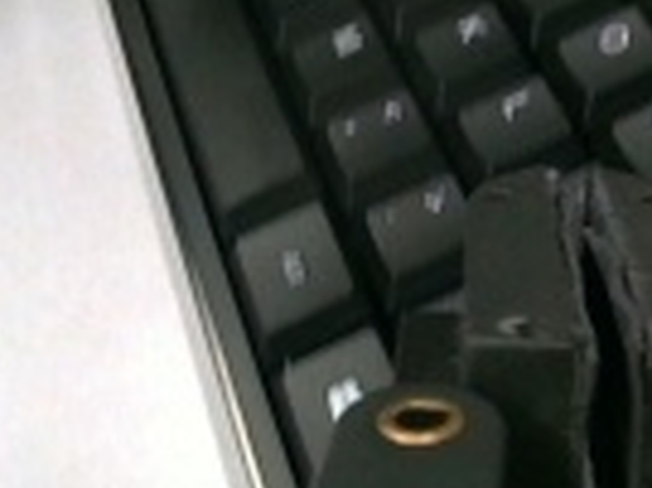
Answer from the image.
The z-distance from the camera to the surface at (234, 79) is 7.1 in.
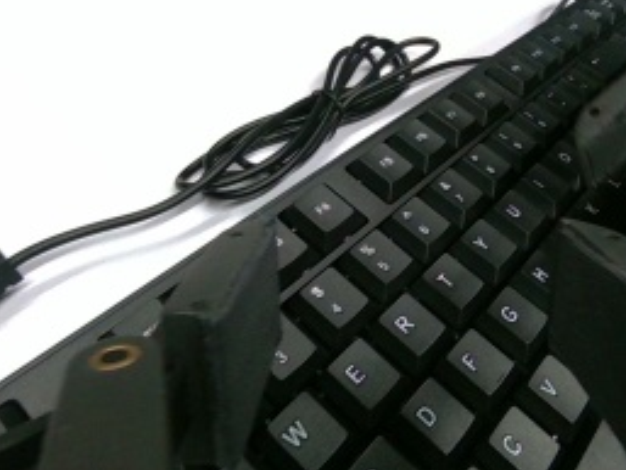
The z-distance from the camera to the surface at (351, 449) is 4.7 in.
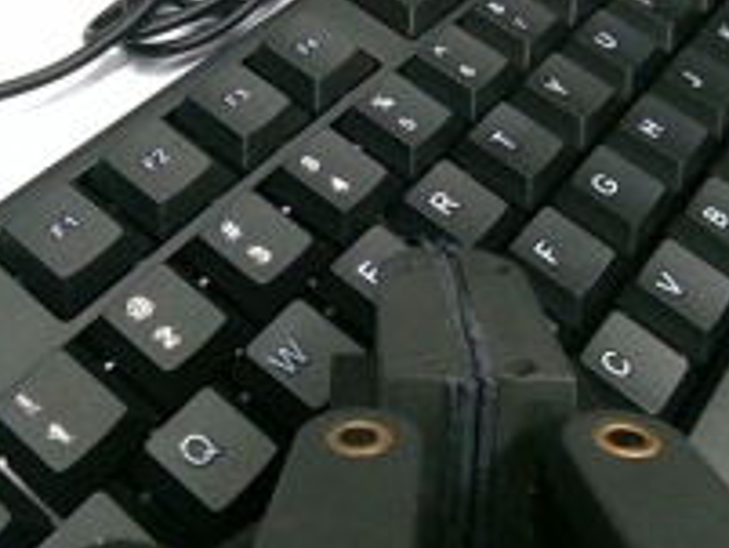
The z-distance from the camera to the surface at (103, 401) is 4.2 in.
